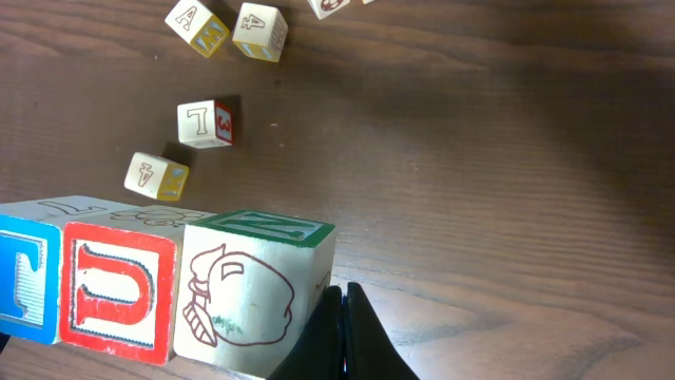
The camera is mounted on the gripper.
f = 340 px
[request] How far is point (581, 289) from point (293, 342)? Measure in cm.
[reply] around 24.1 centimetres
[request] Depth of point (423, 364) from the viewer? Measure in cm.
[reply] around 24.5 centimetres
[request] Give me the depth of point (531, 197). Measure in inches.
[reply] around 9.4 inches
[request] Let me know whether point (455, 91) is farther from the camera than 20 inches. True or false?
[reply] false
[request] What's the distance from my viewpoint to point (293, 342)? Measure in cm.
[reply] around 7.0 centimetres
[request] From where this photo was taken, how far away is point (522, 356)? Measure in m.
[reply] around 0.234 metres
